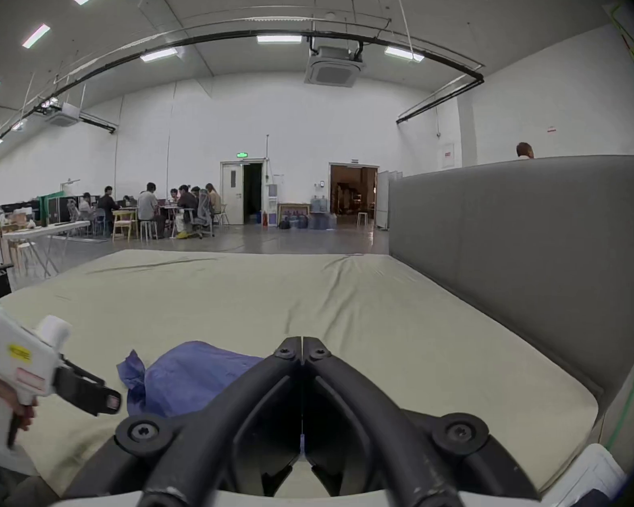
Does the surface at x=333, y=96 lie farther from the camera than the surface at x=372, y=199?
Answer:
No
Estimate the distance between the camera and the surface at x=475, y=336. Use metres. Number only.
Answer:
0.5
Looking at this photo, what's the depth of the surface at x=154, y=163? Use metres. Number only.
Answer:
6.0
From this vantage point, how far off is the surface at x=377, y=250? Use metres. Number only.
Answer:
4.3
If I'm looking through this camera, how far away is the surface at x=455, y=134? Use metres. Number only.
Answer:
6.2
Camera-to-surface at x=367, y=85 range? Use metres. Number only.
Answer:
6.5
